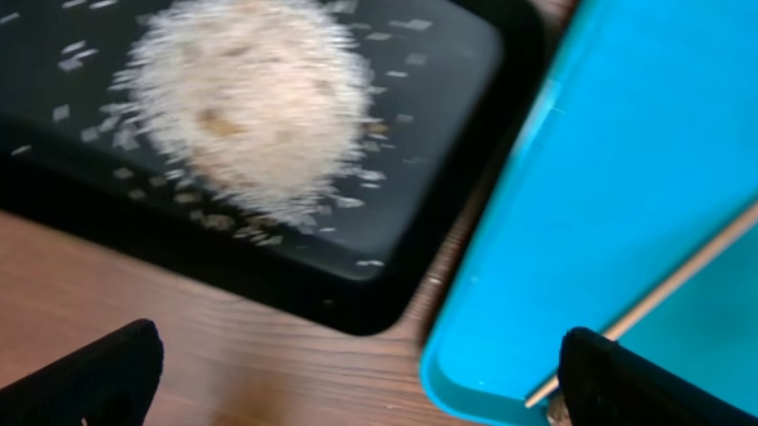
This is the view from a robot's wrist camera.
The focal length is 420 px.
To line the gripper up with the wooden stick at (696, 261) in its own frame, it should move 0.211 m right and 0.079 m down.
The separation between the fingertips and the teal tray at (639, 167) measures 0.221 m.
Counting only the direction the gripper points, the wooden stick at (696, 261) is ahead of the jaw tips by 0.145 m.
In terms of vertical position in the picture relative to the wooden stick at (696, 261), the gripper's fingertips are further down.
